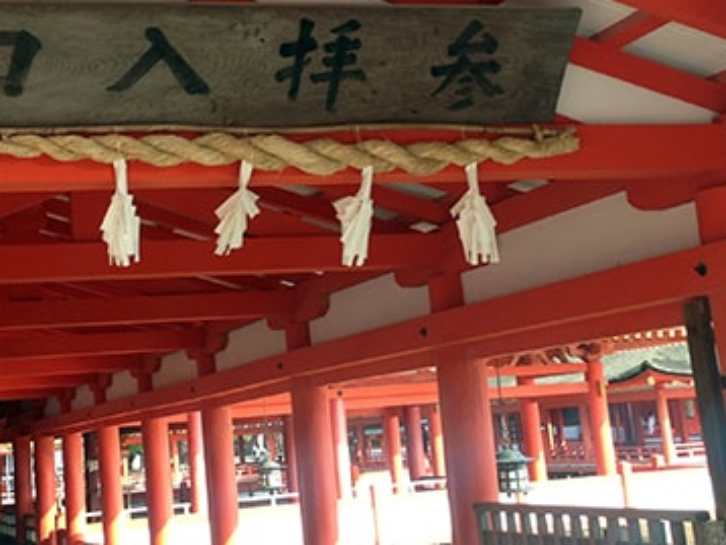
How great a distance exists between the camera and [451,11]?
188 inches

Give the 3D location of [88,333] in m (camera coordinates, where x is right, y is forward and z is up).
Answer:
(-2.73, 11.92, -0.61)

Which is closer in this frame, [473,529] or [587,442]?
[473,529]

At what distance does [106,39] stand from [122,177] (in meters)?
0.53

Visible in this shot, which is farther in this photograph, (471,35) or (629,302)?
(629,302)

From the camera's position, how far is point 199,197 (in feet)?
23.5

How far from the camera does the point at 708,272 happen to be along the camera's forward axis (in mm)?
5285

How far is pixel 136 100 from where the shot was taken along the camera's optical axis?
449cm

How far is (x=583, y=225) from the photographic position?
6.39m

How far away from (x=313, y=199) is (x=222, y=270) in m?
0.74

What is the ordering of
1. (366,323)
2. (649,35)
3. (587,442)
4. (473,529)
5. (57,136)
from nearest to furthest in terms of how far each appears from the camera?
(57,136), (649,35), (473,529), (366,323), (587,442)

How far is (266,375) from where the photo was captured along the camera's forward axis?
32.3ft

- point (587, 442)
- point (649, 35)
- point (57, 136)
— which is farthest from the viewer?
point (587, 442)

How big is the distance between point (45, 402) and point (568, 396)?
10563 millimetres

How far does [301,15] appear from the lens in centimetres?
459

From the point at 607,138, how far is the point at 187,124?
1818mm

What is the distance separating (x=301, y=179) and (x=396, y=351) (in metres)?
3.09

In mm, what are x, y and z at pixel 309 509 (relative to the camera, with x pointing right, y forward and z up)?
(-431, 9640, -1841)

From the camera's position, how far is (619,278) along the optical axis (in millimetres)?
5823

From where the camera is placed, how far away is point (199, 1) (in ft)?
15.5

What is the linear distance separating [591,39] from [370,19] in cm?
116

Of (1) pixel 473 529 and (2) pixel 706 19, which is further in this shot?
(1) pixel 473 529

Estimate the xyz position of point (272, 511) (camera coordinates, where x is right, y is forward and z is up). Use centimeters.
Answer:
(-134, 1807, -350)
